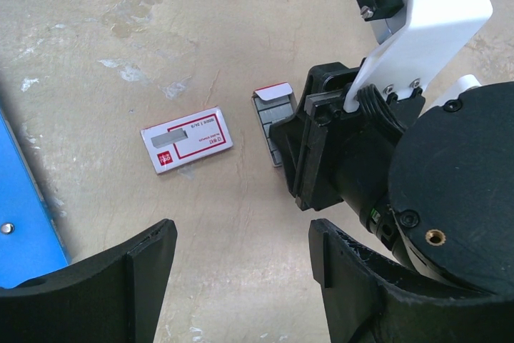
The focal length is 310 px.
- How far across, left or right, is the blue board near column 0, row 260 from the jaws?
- left by 16.8 centimeters
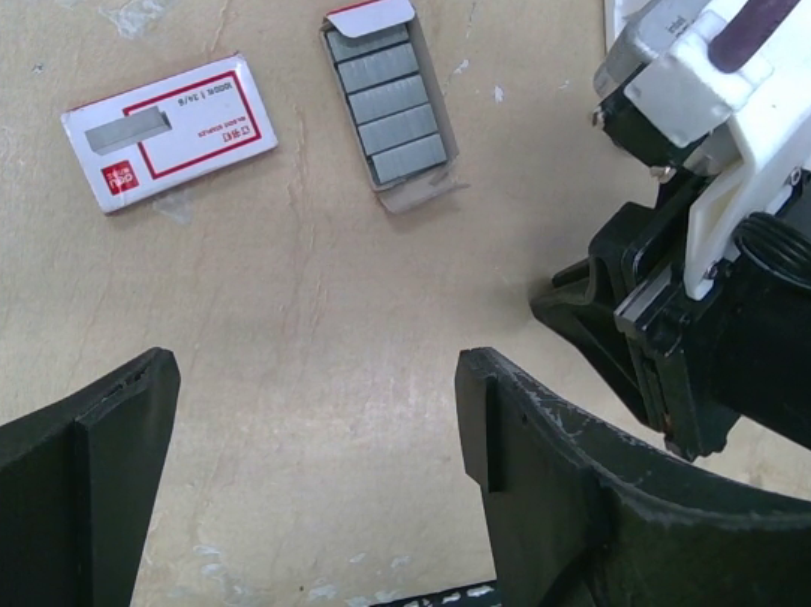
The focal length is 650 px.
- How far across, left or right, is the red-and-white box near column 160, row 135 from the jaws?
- left by 6.3 centimeters
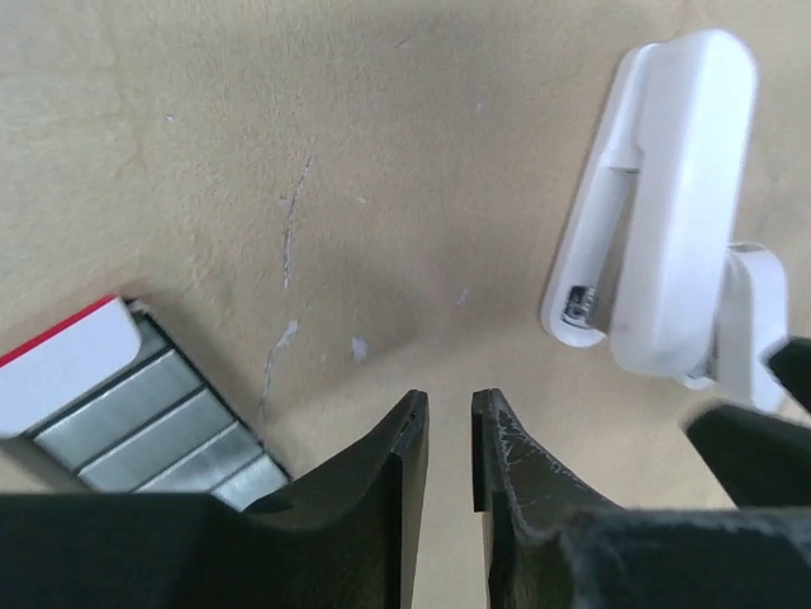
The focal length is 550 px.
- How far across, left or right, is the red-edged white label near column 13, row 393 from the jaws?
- left by 9.1 centimeters
